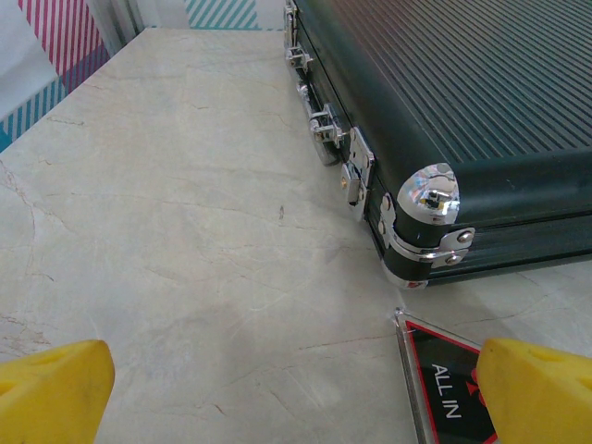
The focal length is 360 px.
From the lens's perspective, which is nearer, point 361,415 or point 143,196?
point 361,415

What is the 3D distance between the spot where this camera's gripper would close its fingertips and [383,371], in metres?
0.072

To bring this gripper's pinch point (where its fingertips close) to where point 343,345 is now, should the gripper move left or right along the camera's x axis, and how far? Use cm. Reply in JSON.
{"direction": "right", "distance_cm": 2.2}

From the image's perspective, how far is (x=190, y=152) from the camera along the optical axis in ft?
0.839

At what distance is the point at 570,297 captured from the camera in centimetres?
16.6

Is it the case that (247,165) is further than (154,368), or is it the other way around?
(247,165)

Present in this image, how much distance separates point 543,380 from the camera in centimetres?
7.0

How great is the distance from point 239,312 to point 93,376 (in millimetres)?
87

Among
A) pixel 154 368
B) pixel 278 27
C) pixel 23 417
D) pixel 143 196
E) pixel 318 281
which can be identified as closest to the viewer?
pixel 23 417

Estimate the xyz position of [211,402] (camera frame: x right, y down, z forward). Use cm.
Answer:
(-3.2, 7.2, 14.4)

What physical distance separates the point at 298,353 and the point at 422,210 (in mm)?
80

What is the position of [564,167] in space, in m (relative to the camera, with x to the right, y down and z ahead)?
(0.092, -0.019, 0.121)

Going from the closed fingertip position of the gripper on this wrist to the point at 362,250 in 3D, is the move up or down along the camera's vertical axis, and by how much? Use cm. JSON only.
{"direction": "up", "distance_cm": 2.1}

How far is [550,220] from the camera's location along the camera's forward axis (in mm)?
132

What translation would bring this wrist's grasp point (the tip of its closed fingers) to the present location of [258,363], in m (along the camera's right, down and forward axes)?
(-0.015, 0.024, 0.061)

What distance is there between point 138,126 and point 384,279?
8.71 inches

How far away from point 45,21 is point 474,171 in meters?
0.430

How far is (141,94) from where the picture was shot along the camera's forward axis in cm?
31.7

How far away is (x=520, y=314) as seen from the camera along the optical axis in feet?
0.530

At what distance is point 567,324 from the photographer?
0.158 meters

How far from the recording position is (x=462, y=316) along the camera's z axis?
0.162 m

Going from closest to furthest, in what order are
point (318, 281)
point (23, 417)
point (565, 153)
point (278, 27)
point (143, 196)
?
point (23, 417) → point (565, 153) → point (318, 281) → point (143, 196) → point (278, 27)

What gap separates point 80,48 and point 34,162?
0.218m

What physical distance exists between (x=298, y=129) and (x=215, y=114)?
7.1cm

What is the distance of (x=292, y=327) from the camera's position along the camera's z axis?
0.537 feet

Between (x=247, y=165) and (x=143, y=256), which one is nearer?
(x=143, y=256)

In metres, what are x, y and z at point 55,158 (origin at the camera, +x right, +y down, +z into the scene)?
(-0.171, -0.047, 0.261)
